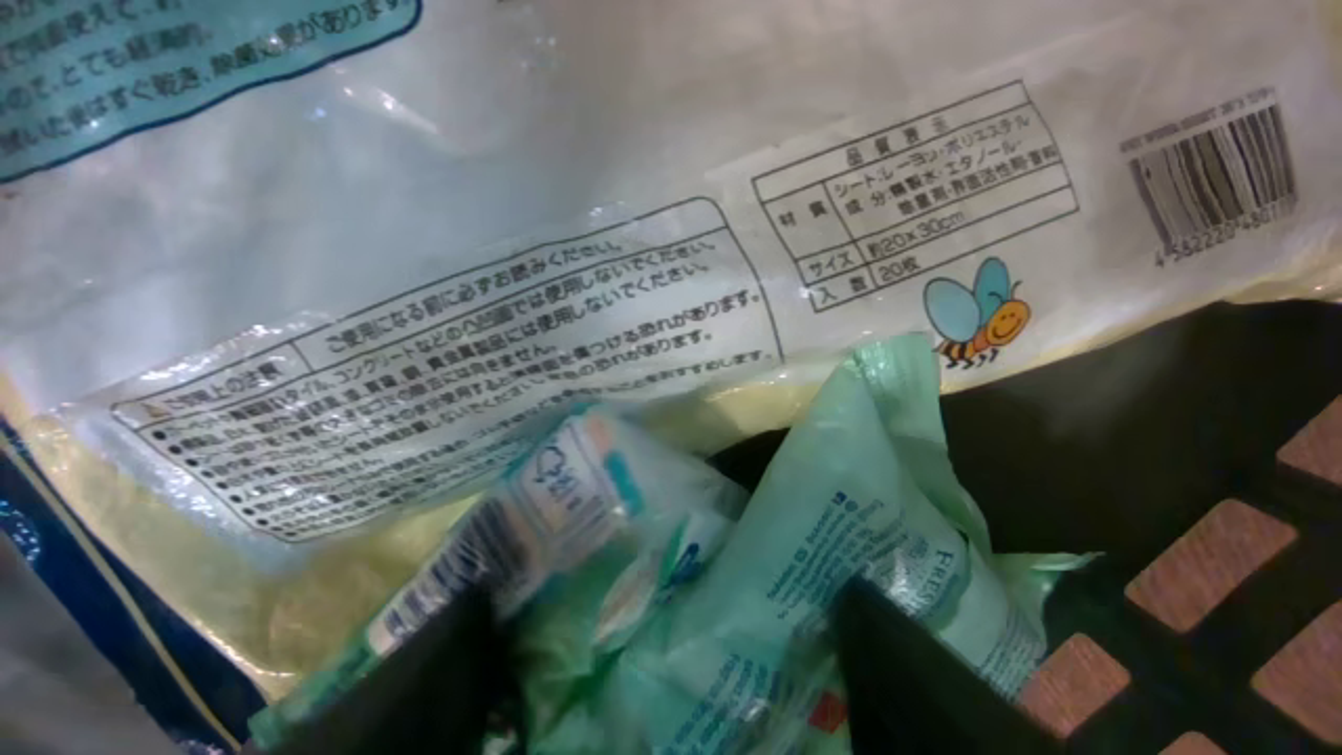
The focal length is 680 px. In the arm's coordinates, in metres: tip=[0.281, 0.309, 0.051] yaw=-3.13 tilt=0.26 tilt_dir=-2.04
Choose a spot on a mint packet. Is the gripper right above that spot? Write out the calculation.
Mint packet: pixel (598, 525)
Spot straight below the gripper: (667, 618)
Offset right in the picture ≈ -0.010 m
Offset up in the picture ≈ 0.019 m
Picture right, in the arm's axes = (cos(yaw), sin(yaw)) = (cos(-3.13), sin(-3.13)) = (-1.000, -0.012)
Picture up, in the arm's axes = (-sin(yaw), cos(yaw)) = (0.012, -1.000)
Move = offset right · picture right + offset up · picture up = -0.010 · (-1.000, -0.012) + 0.019 · (0.012, -1.000) = (0.010, -0.019) m
Target = tip + move = (0.281, 0.309) + (0.010, -0.019) = (0.291, 0.290) m
Length of the move = √(0.010² + (-0.019)²) = 0.021 m
Lined up (within 0.02 m)? 0.021 ≥ 0.02, so no
